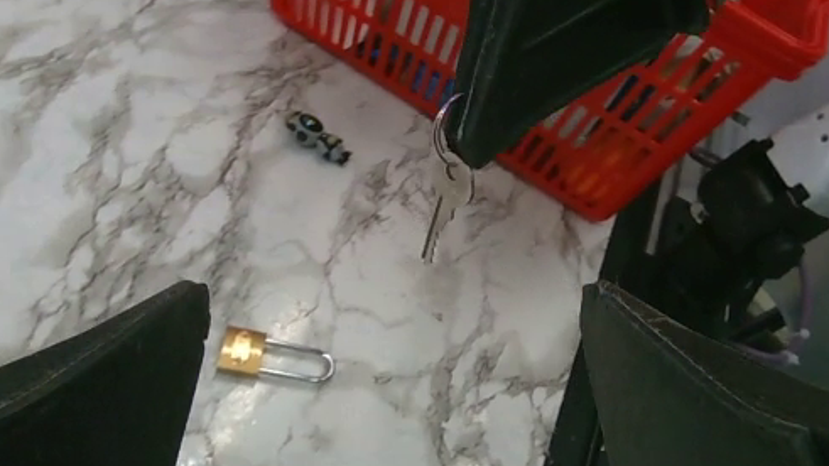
[request] From the gripper's fingertips, what is the position of the key, in cm? Axes: x right, y down, z forward.
[reply] (1.8, -2.9, 6.9)
[request] What translation vector, in cm, points from the camera to the small brass padlock? Axes: x right, y down, z forward.
[reply] (-11.1, 8.5, 41.6)
